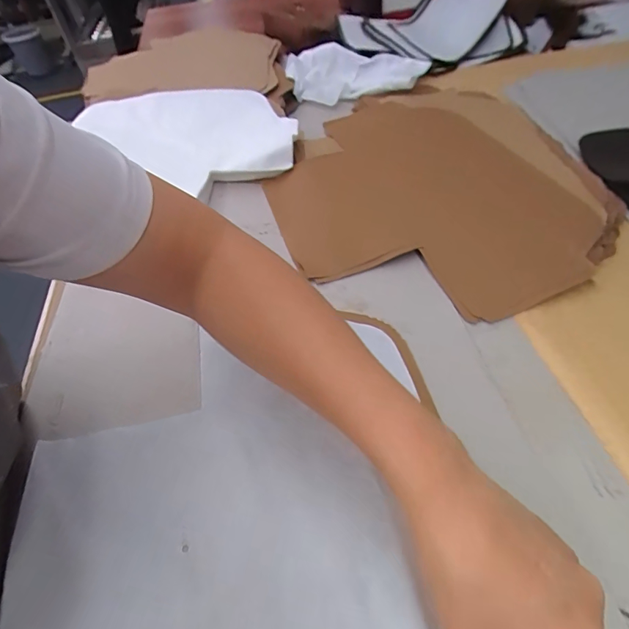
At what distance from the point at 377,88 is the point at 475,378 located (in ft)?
1.841

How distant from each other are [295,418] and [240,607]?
0.128 meters

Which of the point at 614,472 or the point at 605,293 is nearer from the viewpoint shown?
the point at 614,472

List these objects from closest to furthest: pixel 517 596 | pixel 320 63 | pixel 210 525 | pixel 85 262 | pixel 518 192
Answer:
pixel 517 596
pixel 85 262
pixel 210 525
pixel 518 192
pixel 320 63

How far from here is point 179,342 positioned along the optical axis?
1.313ft

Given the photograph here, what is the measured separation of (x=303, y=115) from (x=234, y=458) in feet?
2.046

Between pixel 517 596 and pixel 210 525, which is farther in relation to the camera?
pixel 210 525

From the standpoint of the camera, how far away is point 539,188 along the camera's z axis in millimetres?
549

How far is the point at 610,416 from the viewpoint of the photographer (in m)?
0.321

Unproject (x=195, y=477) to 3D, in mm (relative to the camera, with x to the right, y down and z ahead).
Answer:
(-91, 125, 318)

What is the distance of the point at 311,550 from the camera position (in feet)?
0.912

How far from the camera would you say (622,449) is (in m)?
0.305

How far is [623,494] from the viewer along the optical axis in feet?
0.949

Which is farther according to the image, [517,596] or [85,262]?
[85,262]

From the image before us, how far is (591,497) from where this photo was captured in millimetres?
291

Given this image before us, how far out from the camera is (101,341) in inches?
16.18

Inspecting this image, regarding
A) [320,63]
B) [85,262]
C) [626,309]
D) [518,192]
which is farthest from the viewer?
[320,63]

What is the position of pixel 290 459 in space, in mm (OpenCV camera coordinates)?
(-18, 111, 319)

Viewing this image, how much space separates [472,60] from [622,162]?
352 millimetres

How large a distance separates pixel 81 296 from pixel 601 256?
53.8 cm

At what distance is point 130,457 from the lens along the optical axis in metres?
0.326

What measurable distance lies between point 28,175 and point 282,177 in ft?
1.315

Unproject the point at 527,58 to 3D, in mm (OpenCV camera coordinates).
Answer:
(379, -456, 739)
